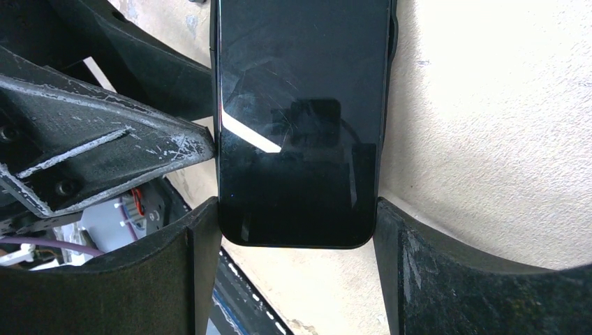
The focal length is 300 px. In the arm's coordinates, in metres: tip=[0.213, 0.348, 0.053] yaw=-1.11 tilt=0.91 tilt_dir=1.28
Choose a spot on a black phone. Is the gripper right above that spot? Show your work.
Black phone: at (301, 51)
Spot straight below the gripper: (298, 203)
Gap right in the image ≈ 0.004 m
Gap up in the image ≈ 0.069 m
Image right, in the arm's axes = (cos(yaw), sin(yaw)) = (cos(-1.11), sin(-1.11)) = (0.445, -0.896)
Image up, in the arm's axes = (-sin(yaw), cos(yaw)) = (0.896, 0.445)
Move = gap right · image right + gap up · image up = 0.004 · (0.445, -0.896) + 0.069 · (0.896, 0.445) = (0.064, 0.027) m
Goal = tip + move = (0.213, 0.348) + (0.064, 0.027) = (0.277, 0.375) m
Distance to move = √(0.064² + 0.027²) = 0.069 m
Lined up (within 0.02 m)? 0.069 ≥ 0.02, so no
